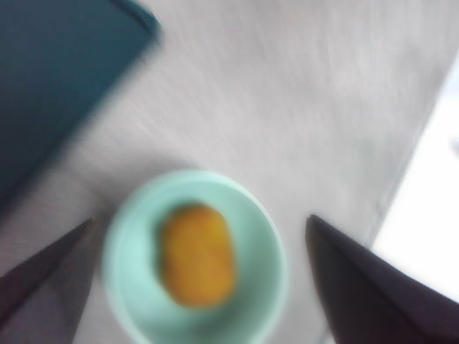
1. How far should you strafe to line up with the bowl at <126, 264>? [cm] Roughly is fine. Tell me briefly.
Roughly 6 centimetres to the left for the bowl at <126, 264>.
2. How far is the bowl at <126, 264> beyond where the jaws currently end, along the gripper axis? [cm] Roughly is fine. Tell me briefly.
14 centimetres ahead.
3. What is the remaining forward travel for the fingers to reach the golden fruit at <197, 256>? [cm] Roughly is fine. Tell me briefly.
13 centimetres ahead.
